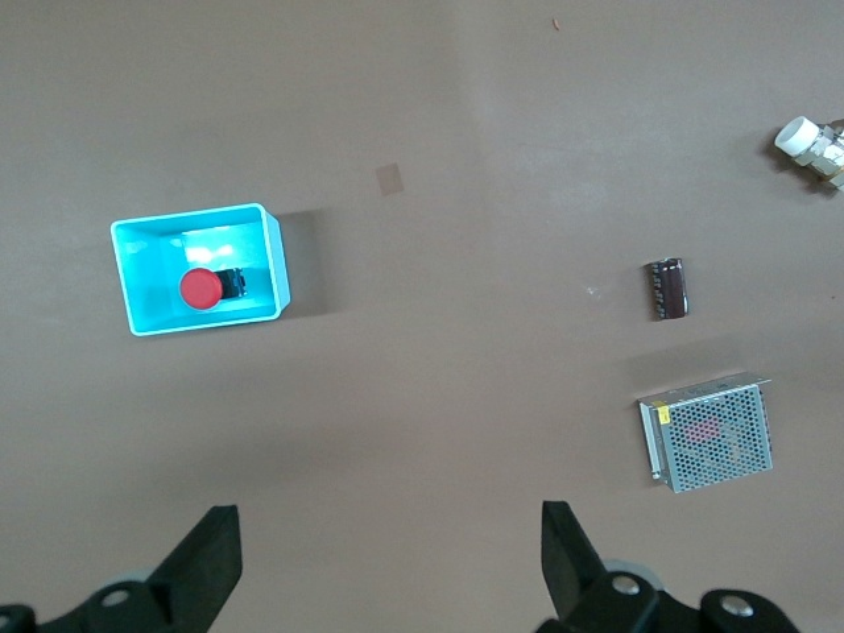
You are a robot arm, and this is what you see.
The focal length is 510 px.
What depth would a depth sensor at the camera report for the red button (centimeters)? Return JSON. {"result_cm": 46.7}
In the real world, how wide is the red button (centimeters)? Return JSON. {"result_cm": 3.7}
